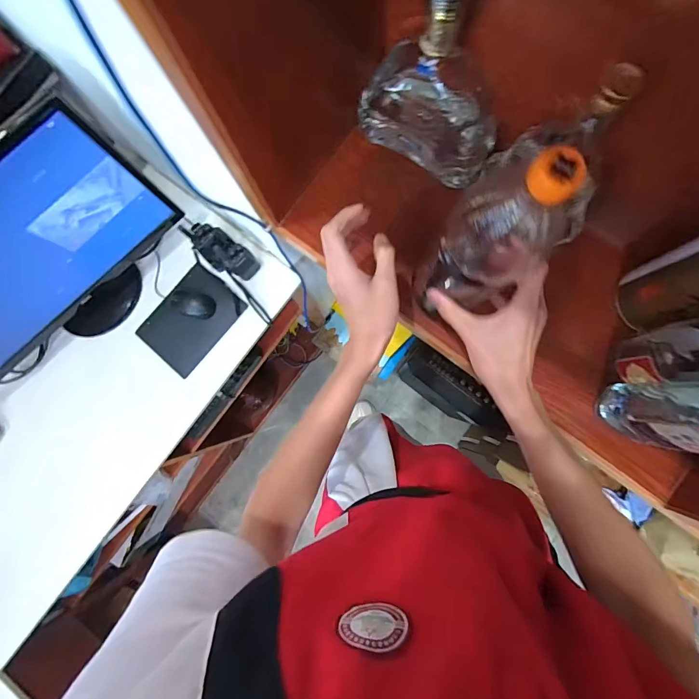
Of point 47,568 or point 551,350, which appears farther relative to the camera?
point 47,568

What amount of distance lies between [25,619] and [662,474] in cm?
122.2

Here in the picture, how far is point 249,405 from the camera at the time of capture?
130.6 cm

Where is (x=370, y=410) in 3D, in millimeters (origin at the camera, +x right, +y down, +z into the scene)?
(81, 239, 1485)

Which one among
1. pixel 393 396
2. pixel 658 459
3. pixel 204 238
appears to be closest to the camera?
pixel 658 459

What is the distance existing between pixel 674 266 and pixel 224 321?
71.6 centimetres

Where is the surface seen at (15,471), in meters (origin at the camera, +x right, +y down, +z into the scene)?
(-0.707, 0.258, 0.808)

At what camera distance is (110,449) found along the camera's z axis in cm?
98.1

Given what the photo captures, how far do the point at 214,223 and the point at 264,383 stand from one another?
0.804 meters

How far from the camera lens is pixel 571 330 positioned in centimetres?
50.5

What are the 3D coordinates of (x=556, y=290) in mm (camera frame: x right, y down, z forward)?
(273, -78, 503)

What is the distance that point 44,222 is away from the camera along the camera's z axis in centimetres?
55.3

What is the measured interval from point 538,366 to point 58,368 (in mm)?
926

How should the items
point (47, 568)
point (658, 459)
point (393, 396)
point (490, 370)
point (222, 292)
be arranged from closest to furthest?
point (490, 370) < point (658, 459) < point (222, 292) < point (47, 568) < point (393, 396)

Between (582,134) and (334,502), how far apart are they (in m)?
0.498

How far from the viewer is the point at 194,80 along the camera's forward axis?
0.301 m

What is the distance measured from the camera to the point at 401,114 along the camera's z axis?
47.4 cm

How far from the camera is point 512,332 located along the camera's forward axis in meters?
0.375

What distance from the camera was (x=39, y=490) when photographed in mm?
853

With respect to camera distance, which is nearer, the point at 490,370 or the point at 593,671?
the point at 593,671

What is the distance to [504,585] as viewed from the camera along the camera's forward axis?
0.284 meters

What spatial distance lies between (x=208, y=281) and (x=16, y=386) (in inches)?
17.32

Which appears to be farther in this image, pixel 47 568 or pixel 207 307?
pixel 47 568
